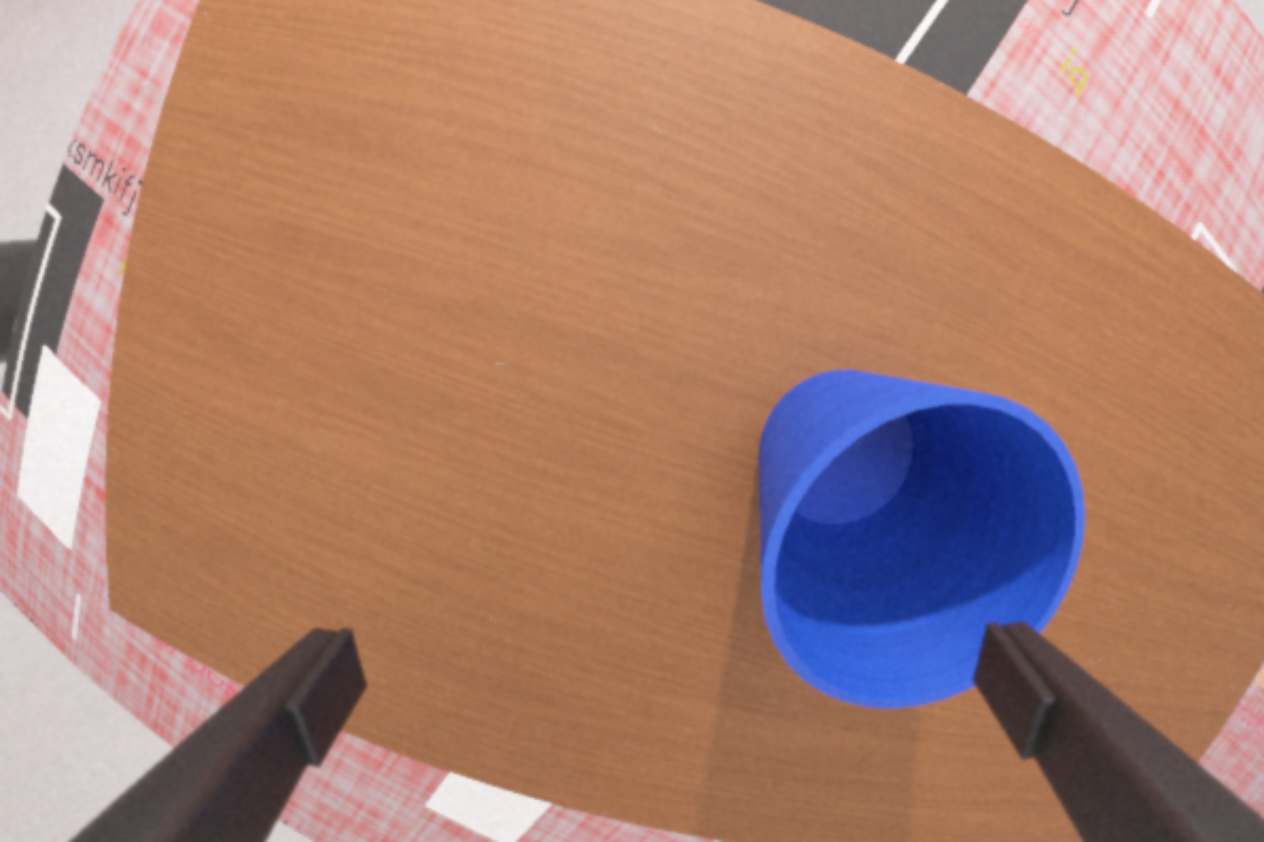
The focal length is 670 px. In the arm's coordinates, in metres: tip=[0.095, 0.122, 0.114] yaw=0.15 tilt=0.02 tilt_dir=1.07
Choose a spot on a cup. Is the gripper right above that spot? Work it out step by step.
Cup: at (908, 531)
Where the gripper would land: (660, 400)
Offset right in the image: about 0.087 m
Offset up in the image: about -0.042 m
Image right, in the arm's axes = (cos(yaw), sin(yaw)) = (cos(0.15), sin(0.15)) = (0.989, 0.149)
Image up, in the arm's axes = (-sin(yaw), cos(yaw)) = (-0.149, 0.989)
Move = offset right * image right + offset up * image up = 0.087 * (0.989, 0.149) + (-0.042) * (-0.149, 0.989) = (0.092, -0.029) m
Target = tip + move = (0.095, 0.122) + (0.092, -0.029) = (0.187, 0.093) m
Length of the move = sqrt(0.092^2 + (-0.029)^2) = 0.096 m
Lined up (within 0.02 m)? 0.096 >= 0.02, so no
